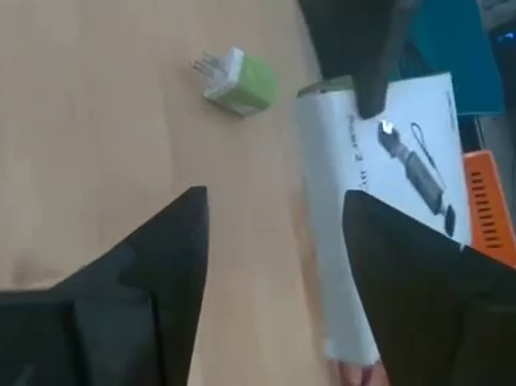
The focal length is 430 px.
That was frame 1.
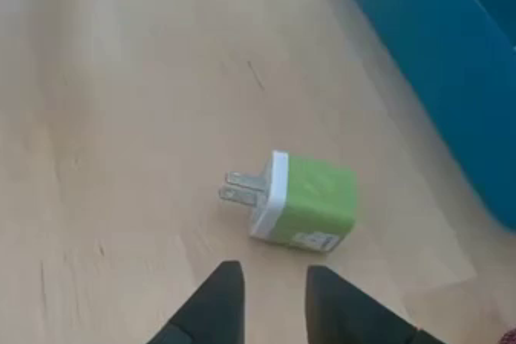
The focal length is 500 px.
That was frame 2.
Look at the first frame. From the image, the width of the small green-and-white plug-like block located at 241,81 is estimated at 4.9 centimeters.
